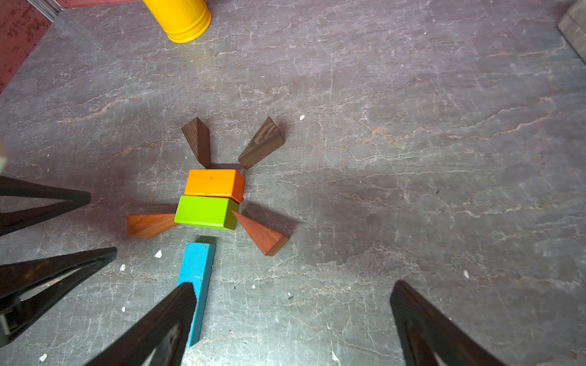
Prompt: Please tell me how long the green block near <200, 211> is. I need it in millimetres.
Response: 65 mm

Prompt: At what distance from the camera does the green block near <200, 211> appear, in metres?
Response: 0.227 m

